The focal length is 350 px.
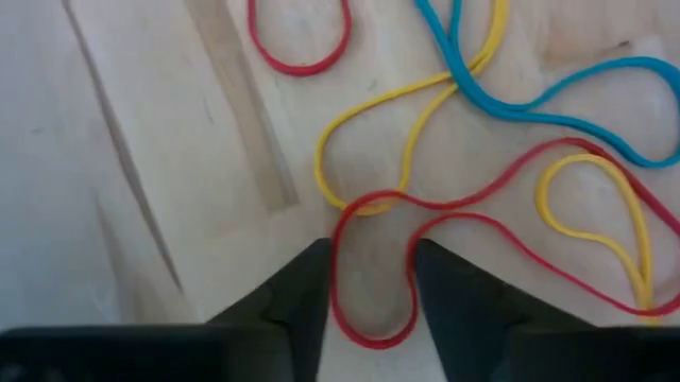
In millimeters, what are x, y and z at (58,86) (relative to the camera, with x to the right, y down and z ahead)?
(-71, -27, 85)

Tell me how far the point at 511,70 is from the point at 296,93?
0.06m

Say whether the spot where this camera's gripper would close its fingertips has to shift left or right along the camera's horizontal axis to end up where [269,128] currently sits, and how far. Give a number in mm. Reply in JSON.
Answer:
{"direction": "left", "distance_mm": 28}

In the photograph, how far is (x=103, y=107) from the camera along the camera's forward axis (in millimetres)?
86

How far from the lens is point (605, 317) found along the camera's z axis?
0.09 meters

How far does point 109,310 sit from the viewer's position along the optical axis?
8.3 cm

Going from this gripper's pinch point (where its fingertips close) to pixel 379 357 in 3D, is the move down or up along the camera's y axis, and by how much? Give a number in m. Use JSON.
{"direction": "down", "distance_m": 0.026}

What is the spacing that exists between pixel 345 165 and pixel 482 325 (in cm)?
4.8

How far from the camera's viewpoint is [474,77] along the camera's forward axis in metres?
0.09

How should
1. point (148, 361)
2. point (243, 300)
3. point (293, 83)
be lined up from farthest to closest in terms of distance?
point (293, 83)
point (243, 300)
point (148, 361)

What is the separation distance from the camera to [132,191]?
8.2 centimetres

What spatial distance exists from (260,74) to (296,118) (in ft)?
0.05

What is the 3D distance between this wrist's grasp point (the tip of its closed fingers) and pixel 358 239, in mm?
19

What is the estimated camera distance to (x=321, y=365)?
0.09m

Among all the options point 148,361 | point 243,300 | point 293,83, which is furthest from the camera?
point 293,83

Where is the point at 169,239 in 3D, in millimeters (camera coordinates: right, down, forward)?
(-42, 11, 82)

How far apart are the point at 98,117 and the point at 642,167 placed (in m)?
0.14

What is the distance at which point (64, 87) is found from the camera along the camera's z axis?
0.09 meters

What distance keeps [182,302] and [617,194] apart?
0.12m

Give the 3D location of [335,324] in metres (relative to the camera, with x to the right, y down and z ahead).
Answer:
(-0.002, 0.035, 0.094)

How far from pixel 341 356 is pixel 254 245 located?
40 millimetres

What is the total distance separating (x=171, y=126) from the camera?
0.272 ft

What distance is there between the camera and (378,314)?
94mm

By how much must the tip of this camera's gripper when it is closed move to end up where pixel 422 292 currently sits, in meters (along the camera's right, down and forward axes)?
(0.012, 0.008, -0.014)

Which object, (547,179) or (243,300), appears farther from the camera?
(547,179)

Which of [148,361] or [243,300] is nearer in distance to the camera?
[148,361]
